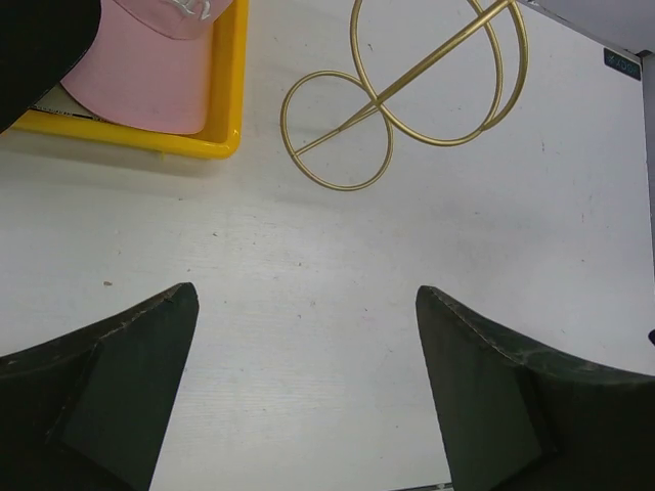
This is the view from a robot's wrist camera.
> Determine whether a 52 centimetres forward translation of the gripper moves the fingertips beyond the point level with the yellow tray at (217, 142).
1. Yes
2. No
1. Yes
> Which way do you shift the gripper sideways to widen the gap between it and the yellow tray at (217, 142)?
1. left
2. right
2. right
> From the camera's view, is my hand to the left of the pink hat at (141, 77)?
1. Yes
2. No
2. No
